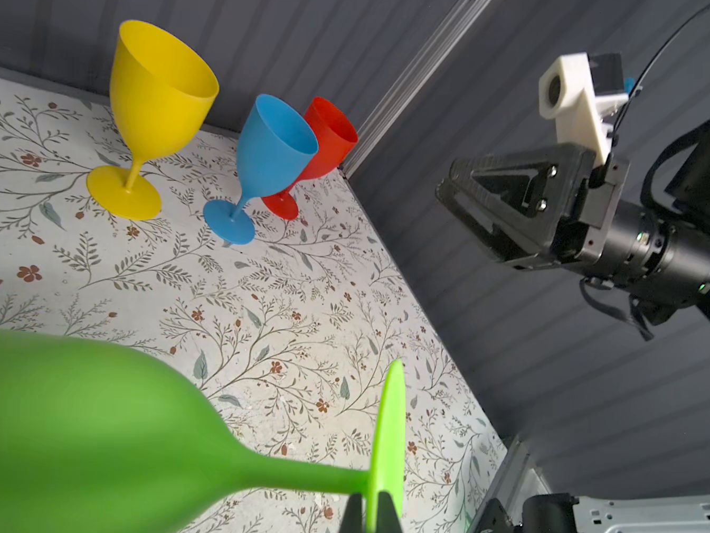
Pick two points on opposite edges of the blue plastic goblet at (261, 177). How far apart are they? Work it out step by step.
Real size ≈ 18.5 cm
Edges: (230, 242), (294, 110)
Apparent size = √((294 − 230)² + (242 − 110)²) = 147 px
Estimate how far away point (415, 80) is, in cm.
77.7
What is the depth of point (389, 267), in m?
0.771
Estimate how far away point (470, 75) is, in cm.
72.5
